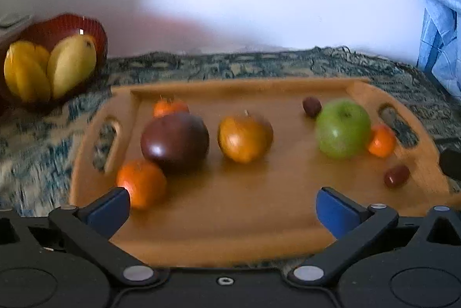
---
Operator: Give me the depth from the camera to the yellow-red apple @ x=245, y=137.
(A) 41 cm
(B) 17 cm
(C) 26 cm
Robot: (C) 26 cm
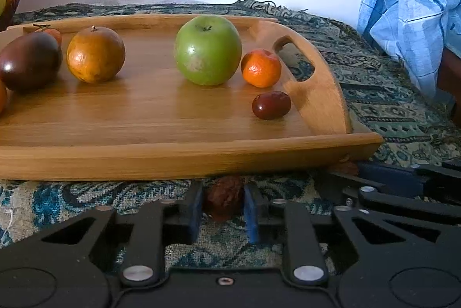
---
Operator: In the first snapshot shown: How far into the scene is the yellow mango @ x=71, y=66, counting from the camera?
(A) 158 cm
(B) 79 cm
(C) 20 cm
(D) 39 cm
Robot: (D) 39 cm
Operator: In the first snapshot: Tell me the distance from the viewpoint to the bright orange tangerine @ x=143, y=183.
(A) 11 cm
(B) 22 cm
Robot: (B) 22 cm
